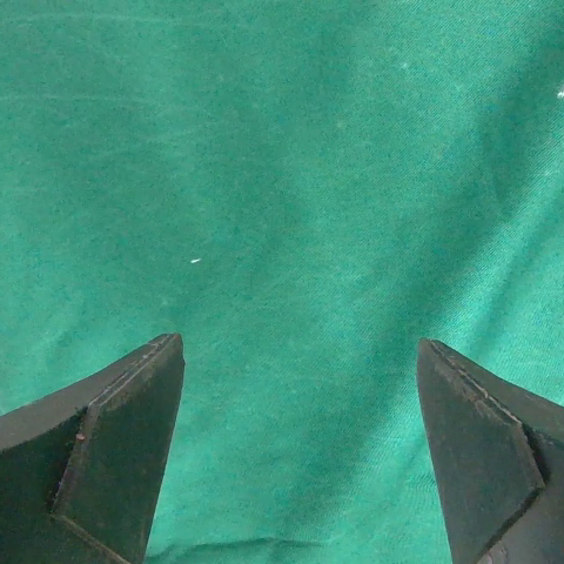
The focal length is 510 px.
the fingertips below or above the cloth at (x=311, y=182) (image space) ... Below.
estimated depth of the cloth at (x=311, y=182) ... 8 inches.
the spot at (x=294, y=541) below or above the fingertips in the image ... Below.
